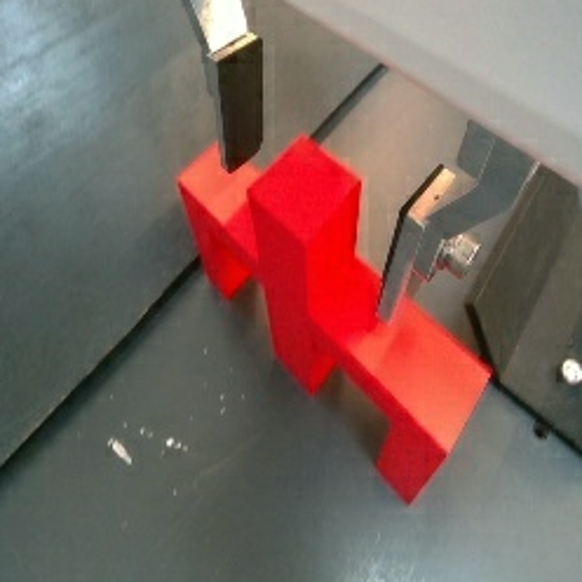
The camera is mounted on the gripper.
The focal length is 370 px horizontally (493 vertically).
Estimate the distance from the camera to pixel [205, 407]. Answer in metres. ~0.206m.
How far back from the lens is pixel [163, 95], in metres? ~0.231m.
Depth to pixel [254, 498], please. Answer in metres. ~0.184m.
